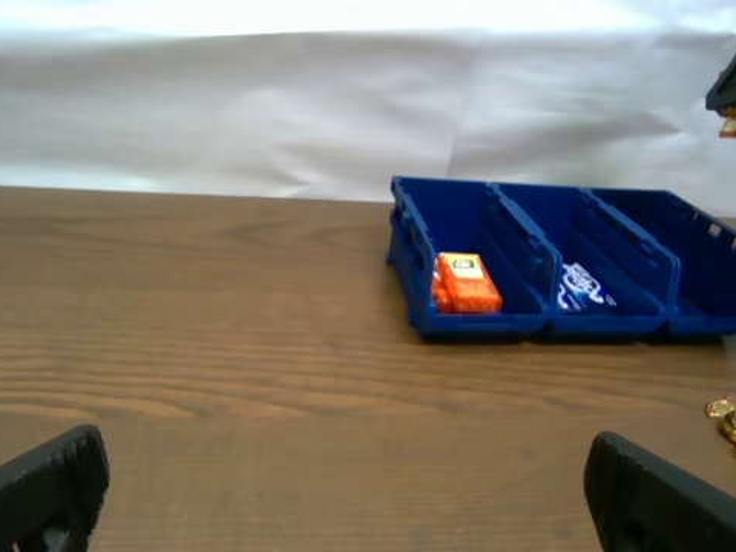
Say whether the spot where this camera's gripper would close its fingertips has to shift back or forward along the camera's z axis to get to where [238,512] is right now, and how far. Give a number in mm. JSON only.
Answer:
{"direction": "forward", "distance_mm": 163}

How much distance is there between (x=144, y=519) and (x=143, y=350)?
0.137 m

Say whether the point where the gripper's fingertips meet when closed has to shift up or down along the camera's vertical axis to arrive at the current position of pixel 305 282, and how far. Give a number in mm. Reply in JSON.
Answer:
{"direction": "up", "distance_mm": 30}

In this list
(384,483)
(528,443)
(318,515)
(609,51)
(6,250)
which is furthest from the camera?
(609,51)

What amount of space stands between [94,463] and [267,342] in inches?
11.34

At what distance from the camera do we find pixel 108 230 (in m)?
0.494

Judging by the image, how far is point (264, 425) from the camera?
31.2cm

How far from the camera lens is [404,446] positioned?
0.312 meters

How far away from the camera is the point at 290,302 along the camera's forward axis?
0.428 m

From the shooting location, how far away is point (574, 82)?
22.64 inches

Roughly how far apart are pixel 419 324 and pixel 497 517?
0.156 meters

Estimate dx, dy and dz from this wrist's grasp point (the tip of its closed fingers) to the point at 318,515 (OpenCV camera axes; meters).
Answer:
(-0.021, 0.093, 0.169)

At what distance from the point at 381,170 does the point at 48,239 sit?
369 mm

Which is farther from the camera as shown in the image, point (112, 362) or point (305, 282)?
point (305, 282)

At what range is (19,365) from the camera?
1.066 feet

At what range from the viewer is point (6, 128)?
530 mm

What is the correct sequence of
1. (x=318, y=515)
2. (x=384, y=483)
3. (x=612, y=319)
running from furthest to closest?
(x=612, y=319) → (x=384, y=483) → (x=318, y=515)

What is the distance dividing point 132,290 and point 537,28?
1.594ft

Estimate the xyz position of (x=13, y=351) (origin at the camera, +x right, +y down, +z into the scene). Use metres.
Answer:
(-0.253, 0.054, 0.335)

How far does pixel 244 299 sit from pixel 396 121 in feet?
0.938

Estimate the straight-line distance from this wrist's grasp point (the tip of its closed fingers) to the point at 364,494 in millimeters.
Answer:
204

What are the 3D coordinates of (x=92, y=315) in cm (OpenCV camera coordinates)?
(-22.0, 3.1, 38.1)

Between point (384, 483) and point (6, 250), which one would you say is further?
point (6, 250)

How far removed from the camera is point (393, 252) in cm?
49.5

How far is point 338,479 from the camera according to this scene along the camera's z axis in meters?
0.286

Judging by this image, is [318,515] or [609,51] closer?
[318,515]

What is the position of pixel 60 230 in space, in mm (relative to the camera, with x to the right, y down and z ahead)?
(-314, -46, 486)
